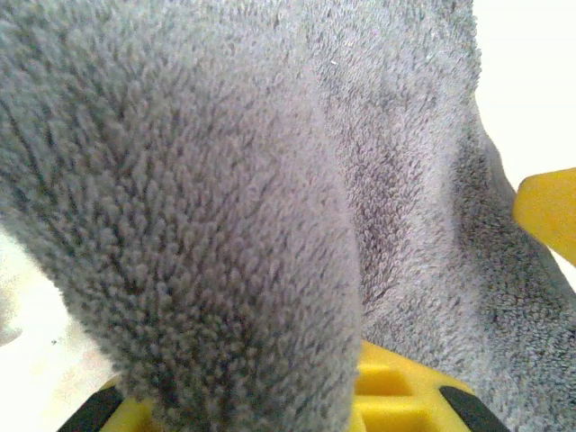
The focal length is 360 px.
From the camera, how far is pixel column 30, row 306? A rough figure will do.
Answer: approx. 11 centimeters
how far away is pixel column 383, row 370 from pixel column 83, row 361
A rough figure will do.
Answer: approx. 10 centimeters
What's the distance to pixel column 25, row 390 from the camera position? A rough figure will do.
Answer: approx. 11 centimeters
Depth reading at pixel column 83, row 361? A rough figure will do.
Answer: approx. 12 centimeters
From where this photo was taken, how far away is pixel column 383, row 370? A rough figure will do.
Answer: approx. 7 centimeters
